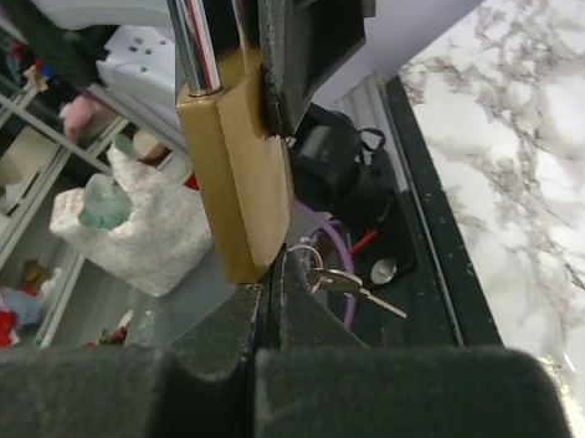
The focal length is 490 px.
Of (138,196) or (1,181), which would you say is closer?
(138,196)

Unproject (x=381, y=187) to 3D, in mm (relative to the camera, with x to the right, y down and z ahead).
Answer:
(98, -34, 533)

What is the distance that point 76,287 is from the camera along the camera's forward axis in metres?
2.418

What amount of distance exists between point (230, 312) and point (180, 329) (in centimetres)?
68.2

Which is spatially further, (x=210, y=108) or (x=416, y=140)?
(x=416, y=140)

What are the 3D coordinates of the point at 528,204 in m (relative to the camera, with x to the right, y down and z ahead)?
(0.203, -0.013, 0.414)

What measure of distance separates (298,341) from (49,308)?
230.0 cm

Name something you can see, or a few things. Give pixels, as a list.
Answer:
- key (332, 278)

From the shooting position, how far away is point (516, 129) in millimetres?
471

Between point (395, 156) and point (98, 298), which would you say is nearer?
point (395, 156)

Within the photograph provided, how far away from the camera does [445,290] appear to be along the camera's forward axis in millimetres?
431

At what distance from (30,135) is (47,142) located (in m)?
0.088

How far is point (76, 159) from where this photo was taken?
2.685 m

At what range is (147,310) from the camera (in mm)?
877

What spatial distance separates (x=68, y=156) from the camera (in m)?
2.620

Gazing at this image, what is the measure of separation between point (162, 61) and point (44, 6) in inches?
4.13

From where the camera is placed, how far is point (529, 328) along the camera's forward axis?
0.357m

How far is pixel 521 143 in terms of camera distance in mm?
456
